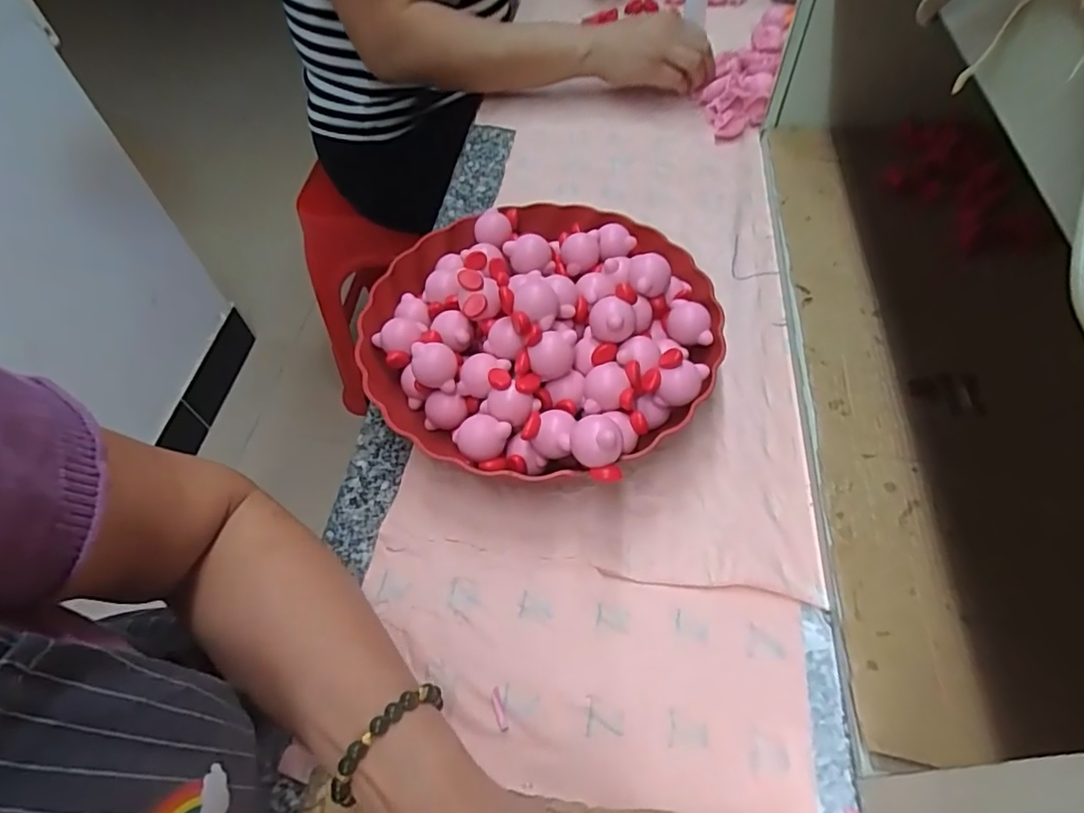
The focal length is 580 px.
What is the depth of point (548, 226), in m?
0.36
